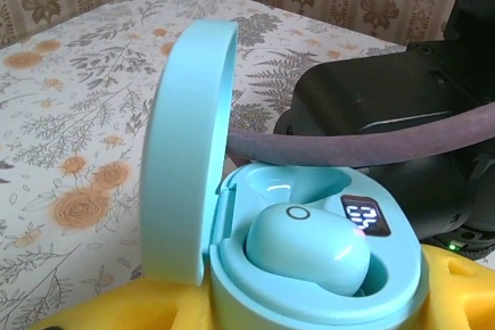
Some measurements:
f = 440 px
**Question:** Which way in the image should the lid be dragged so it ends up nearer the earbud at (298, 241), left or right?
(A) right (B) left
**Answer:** A

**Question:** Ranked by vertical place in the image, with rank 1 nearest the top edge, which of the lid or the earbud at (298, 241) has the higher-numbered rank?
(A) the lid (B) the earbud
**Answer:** B

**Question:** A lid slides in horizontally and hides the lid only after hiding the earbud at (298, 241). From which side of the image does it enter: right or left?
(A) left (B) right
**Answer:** B

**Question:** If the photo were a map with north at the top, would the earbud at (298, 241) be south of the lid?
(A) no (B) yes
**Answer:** B

